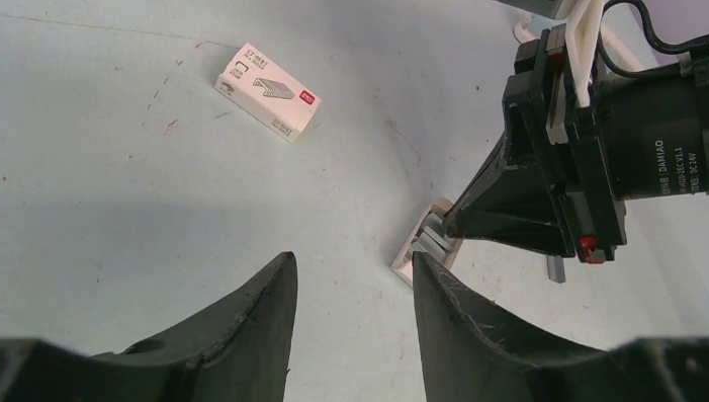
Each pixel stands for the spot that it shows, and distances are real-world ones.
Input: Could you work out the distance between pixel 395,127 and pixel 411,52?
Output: About 8.6 cm.
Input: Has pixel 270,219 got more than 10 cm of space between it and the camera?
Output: Yes.
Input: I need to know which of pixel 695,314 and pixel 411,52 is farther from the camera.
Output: Pixel 695,314.
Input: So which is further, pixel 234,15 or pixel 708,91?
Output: Pixel 234,15.
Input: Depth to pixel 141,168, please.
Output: About 21.2 cm.
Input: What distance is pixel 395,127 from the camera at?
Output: About 31.8 cm.
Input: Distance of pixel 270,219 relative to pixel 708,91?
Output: About 20.0 cm.
